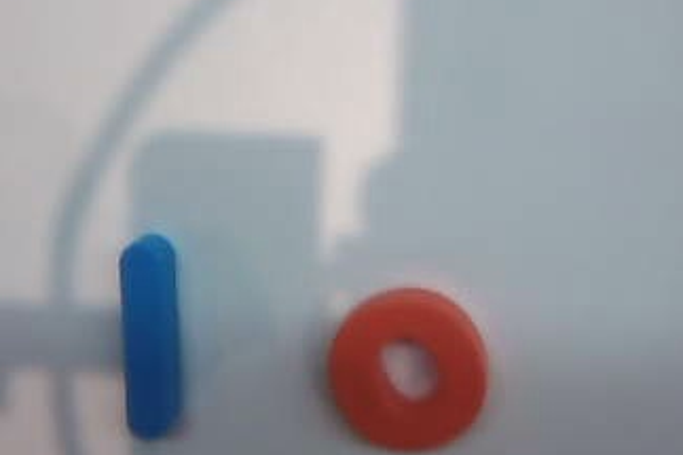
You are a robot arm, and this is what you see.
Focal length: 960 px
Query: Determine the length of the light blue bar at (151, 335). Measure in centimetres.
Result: 3.3 cm
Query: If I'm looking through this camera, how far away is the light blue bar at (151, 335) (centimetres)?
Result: 15.2 cm
